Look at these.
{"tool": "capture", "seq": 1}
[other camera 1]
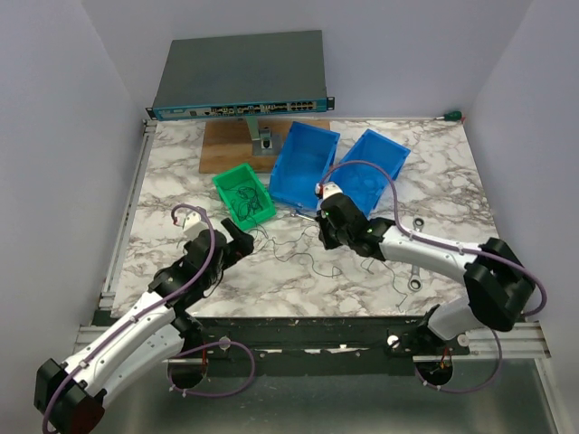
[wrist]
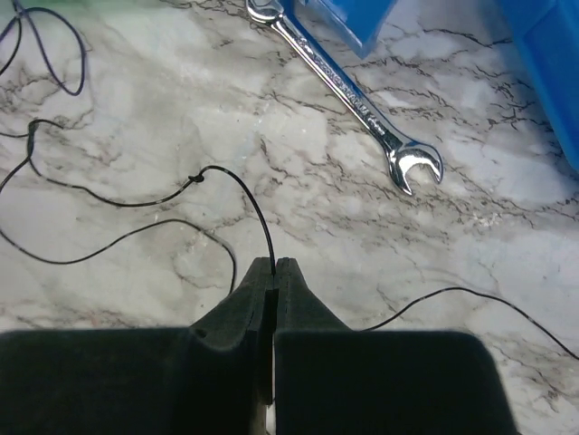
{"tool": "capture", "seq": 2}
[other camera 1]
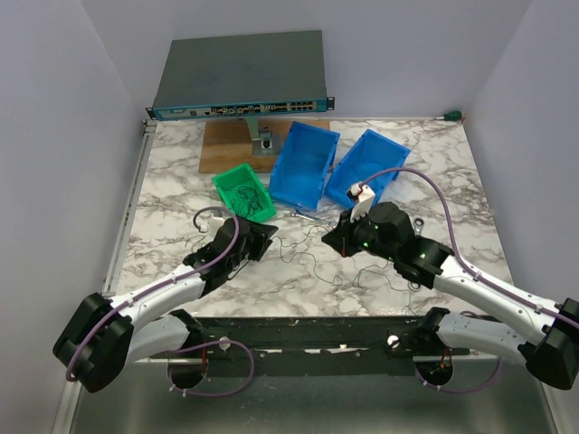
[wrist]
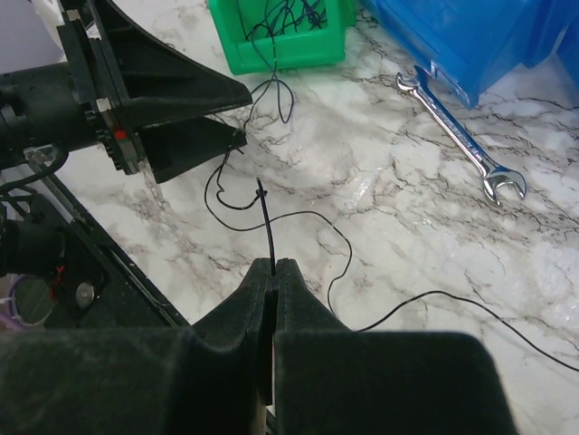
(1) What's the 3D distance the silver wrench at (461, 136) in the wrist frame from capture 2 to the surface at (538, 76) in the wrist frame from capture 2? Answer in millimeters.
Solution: about 74mm
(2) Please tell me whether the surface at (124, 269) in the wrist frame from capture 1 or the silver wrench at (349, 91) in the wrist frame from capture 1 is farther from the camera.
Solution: the surface at (124, 269) in the wrist frame from capture 1
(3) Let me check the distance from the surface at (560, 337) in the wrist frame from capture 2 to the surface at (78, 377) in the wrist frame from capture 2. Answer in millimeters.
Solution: about 306mm
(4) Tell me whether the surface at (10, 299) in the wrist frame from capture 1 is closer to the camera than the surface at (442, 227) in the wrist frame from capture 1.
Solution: no
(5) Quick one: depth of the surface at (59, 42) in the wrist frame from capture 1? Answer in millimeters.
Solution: about 214mm
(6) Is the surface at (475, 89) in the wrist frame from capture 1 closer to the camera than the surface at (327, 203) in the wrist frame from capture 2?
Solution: yes
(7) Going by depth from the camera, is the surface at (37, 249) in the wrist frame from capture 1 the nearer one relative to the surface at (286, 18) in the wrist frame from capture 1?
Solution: no
